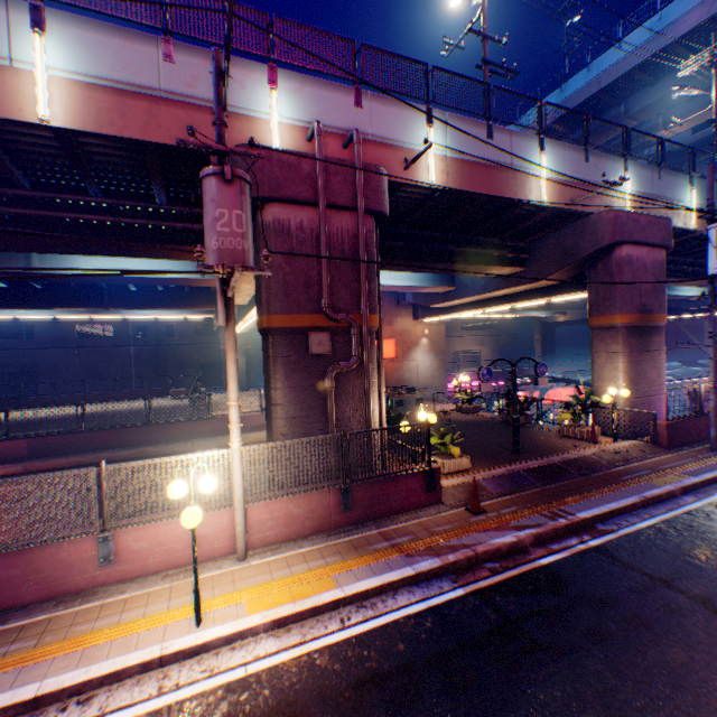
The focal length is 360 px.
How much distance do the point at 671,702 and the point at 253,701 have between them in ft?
16.5

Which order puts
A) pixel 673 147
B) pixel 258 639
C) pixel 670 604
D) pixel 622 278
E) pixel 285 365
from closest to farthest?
1. pixel 258 639
2. pixel 670 604
3. pixel 285 365
4. pixel 622 278
5. pixel 673 147

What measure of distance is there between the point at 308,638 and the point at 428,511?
4.32 m

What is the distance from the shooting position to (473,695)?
444cm

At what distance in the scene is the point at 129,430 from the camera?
52.0 feet

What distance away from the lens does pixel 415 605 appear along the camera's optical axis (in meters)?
6.02

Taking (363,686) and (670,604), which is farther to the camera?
(670,604)

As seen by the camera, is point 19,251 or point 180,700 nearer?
point 180,700

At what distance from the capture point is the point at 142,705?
449 centimetres

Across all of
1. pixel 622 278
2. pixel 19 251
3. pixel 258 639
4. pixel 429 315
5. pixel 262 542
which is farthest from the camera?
pixel 429 315

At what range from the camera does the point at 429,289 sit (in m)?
23.4

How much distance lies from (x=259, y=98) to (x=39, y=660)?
12186mm

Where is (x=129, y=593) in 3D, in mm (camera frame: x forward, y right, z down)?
(6320, -4039, 4138)

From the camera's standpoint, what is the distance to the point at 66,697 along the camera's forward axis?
15.0 feet

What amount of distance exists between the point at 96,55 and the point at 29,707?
12.0 meters

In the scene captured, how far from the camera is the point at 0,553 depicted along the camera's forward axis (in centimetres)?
594

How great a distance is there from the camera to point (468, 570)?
6863 mm

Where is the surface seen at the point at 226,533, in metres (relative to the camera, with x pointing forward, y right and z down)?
(7.30, -2.68, 3.57)

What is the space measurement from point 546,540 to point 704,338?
54.1m

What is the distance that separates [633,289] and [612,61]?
2631cm

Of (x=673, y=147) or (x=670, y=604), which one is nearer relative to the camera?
(x=670, y=604)

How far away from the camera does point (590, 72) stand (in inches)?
1176

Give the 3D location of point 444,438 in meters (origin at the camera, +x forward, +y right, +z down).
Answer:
(11.89, 2.84, 2.66)
